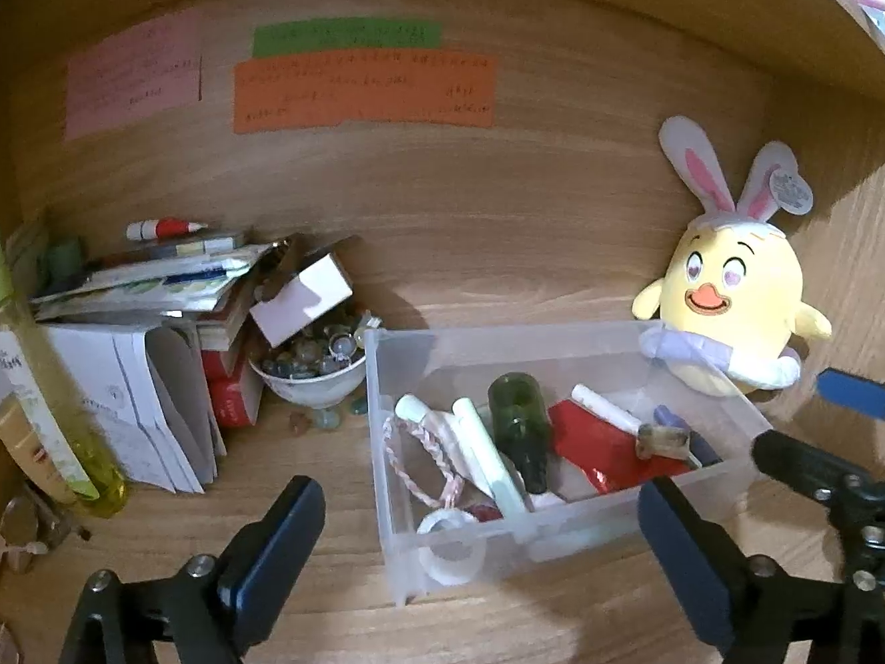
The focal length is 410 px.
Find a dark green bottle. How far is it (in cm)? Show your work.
Pixel: (517, 407)
Opposite edges: (494, 437), (550, 429)
Apparent size = √((550 − 494)² + (437 − 429)²) = 57 px
True size ≈ 3.9 cm
Depth = focal length × true size / apparent size = 410 × 3.9 / 57 = 28.1 cm
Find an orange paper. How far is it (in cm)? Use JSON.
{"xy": [395, 85], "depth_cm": 25.5}
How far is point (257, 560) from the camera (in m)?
0.070
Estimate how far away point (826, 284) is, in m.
0.300
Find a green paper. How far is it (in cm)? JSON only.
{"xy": [328, 33], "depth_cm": 21.3}
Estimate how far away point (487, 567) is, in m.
0.197
